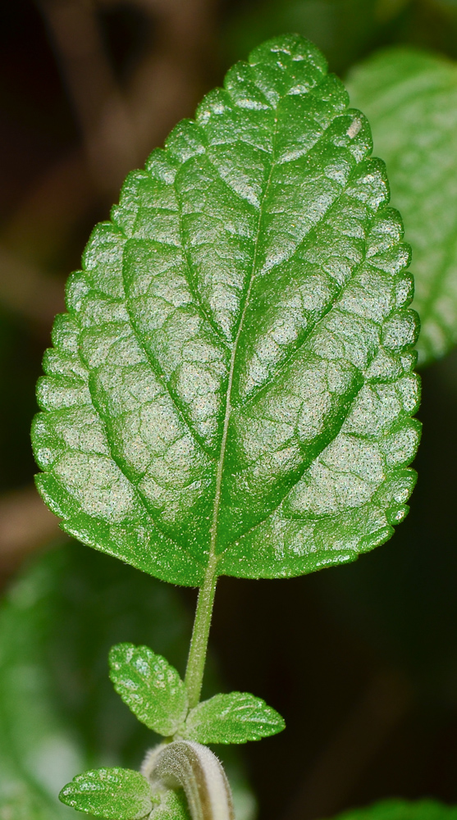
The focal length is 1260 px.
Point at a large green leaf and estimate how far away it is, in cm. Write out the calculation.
Position in the image: (239, 343)
Opposite edges: (189, 580), (300, 39)
Apparent span = √((300 − 189)² + (580 − 39)²) = 552 px
Actual span ≈ 4.1 cm
Distance from the camera = focal length × actual span ÷ apparent span = 1260 × 4.1 ÷ 552 = 9.4 cm
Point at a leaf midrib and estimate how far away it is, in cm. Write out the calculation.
Position in the image: (231, 369)
Opposite edges: (208, 562), (277, 120)
Apparent span = √((277 − 208)² + (562 − 120)²) = 447 px
Actual span ≈ 3.4 cm
Distance from the camera = focal length × actual span ÷ apparent span = 1260 × 3.4 ÷ 447 = 9.6 cm
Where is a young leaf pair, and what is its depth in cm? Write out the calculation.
Position in the image: (173, 703)
Opposite edges: (111, 671), (275, 734)
Apparent span = √((275 − 111)² + (734 − 671)²) = 176 px
Actual span ≈ 1.3 cm
Distance from the camera = focal length × actual span ÷ apparent span = 1260 × 1.3 ÷ 176 = 9.3 cm
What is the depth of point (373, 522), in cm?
9.2
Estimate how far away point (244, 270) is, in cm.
9.2
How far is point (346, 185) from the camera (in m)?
0.092
